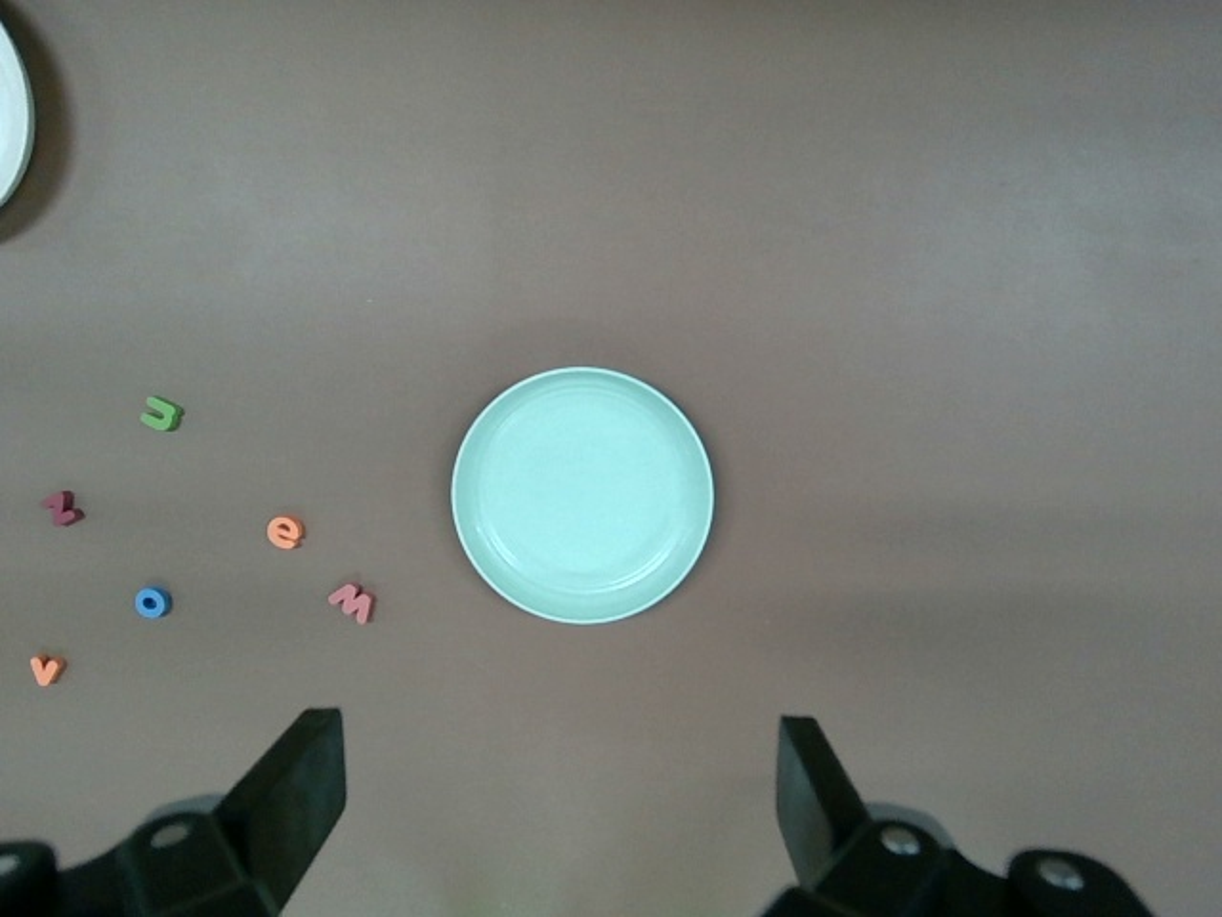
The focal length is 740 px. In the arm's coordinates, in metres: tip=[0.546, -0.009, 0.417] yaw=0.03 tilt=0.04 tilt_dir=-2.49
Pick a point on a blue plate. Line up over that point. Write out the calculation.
Blue plate: at (583, 476)
Going straight down, the gripper lands at: (615, 462)
Offset right in the picture ≈ -0.025 m
Offset up in the picture ≈ -0.010 m
Picture right, in the arm's axes = (cos(yaw), sin(yaw)) = (cos(0.03), sin(0.03)) = (1.000, 0.030)
Picture up, in the arm's axes = (-sin(yaw), cos(yaw)) = (-0.030, 1.000)
Move = offset right × picture right + offset up × picture up = -0.025 × (1.000, 0.030) + (-0.010) × (-0.030, 1.000) = (-0.025, -0.011) m
Goal = tip + move = (0.546, -0.009) + (-0.025, -0.011) = (0.521, -0.020) m
Length of the move = √((-0.025)² + (-0.011)²) = 0.027 m
Already lined up (within 0.02 m)? 0.027 ≥ 0.02, so no
